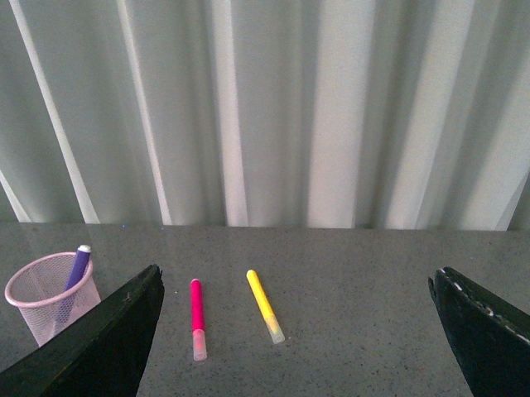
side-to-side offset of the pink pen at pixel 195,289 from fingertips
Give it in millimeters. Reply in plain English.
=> Measured sideways from the fingers, the position of the pink pen at pixel 195,289 is 112 mm to the left.
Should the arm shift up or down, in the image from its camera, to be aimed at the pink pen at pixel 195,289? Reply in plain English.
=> Seen from the hand camera, aiming at the pink pen at pixel 195,289 calls for a shift down.
